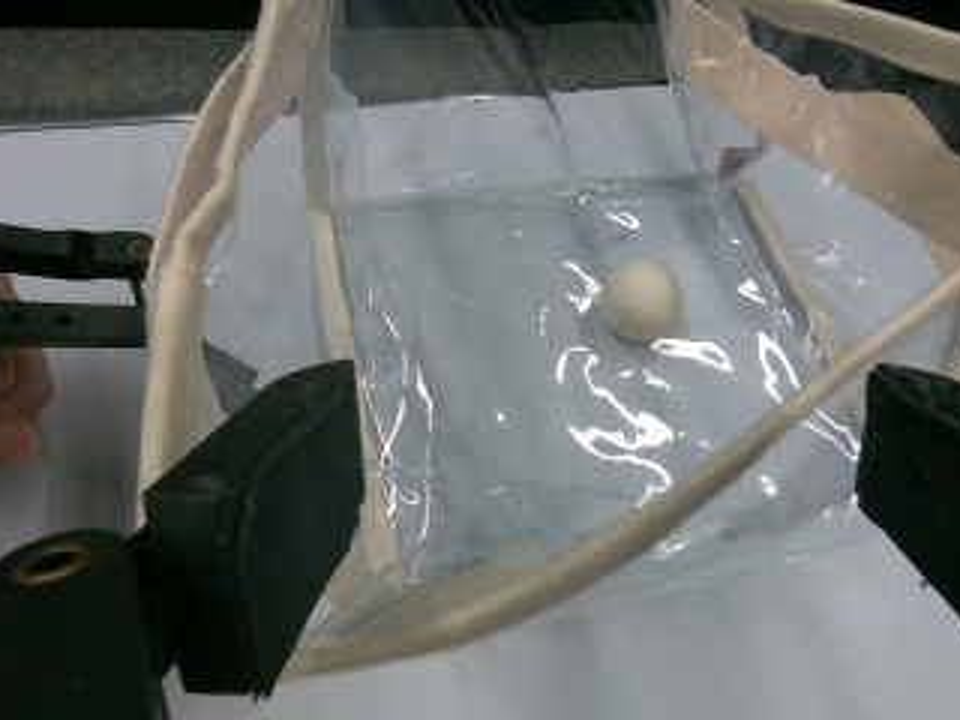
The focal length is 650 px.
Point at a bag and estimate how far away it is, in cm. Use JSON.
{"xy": [865, 169], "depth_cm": 22.9}
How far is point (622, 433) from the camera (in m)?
0.30
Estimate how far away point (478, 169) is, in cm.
36.3
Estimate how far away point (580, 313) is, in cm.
33.2
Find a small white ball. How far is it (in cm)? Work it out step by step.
Location: (640, 301)
Edge pixels: (601, 300), (682, 300)
Apparent span = 682 − 601 = 81 px
Physical span ≈ 4.0 cm
Distance from the camera = focal length × physical span / apparent span = 650 × 4.0 / 81 = 32.1 cm
